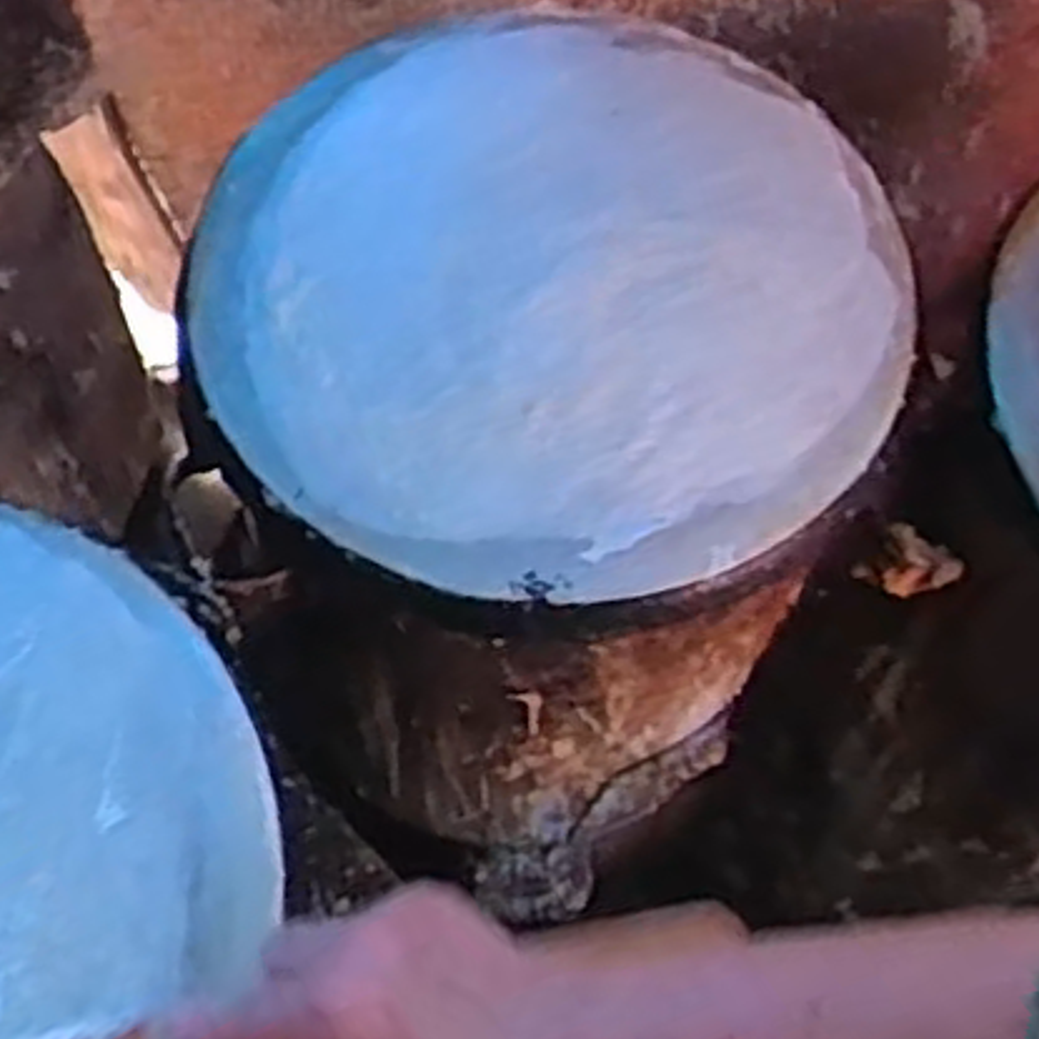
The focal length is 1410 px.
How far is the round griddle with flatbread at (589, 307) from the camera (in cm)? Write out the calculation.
Opposite edges: (178, 312), (914, 312)
True span ≈ 38.9 cm
Apparent span = 914 − 178 = 736 px
Distance from the camera = focal length × true span ÷ apparent span = 1410 × 38.9 ÷ 736 = 74.5 cm
